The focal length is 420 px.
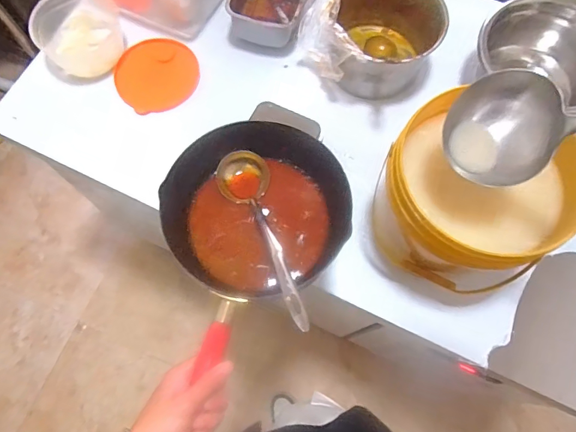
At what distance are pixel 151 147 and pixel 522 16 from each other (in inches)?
26.10

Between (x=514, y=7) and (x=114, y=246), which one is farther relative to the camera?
(x=114, y=246)

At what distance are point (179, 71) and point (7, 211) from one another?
3.668 feet

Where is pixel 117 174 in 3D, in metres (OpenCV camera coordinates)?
(-0.315, -0.076, 0.756)

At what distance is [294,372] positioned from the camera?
4.541 feet

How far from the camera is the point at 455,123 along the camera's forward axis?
1.615ft

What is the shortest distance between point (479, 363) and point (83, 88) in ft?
2.723

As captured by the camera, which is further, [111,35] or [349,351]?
[349,351]

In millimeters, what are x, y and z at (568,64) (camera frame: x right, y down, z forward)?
(469, -253, 737)

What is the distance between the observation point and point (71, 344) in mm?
1322

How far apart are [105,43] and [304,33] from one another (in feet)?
1.223

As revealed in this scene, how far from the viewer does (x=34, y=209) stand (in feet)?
4.910

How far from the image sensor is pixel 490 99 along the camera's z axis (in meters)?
0.470

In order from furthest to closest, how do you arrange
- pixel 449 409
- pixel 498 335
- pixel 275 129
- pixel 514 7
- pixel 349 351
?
pixel 349 351, pixel 449 409, pixel 514 7, pixel 498 335, pixel 275 129

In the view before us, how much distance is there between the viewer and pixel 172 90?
2.621 ft

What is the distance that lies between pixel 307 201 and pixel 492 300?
0.348 meters

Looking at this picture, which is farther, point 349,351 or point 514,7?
point 349,351

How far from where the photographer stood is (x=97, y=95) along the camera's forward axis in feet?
2.550

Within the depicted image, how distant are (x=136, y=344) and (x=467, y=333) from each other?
44.14 inches

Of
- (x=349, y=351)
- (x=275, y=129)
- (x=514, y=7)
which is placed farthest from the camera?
(x=349, y=351)

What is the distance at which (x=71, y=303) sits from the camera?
4.619 feet

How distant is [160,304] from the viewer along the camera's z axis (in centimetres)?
150.0

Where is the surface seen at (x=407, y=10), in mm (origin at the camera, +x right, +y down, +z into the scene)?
(212, -367, 775)
